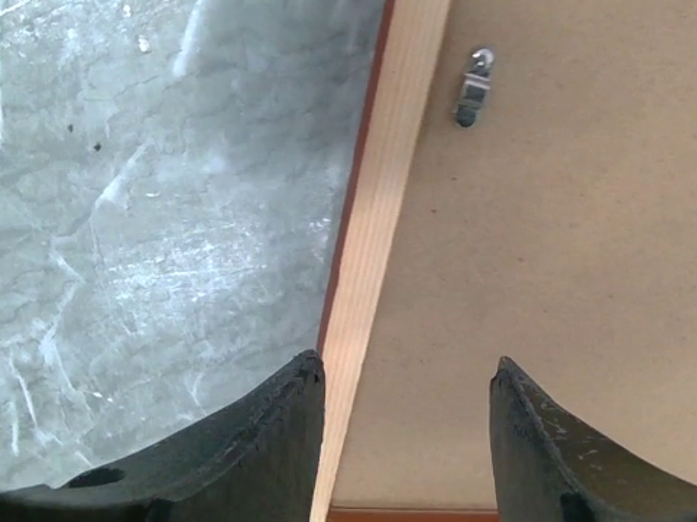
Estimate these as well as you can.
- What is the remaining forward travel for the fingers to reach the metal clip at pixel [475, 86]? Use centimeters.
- I'd say 7.8 centimeters.
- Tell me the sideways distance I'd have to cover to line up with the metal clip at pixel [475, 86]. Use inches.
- My estimate is 0.7 inches to the right.
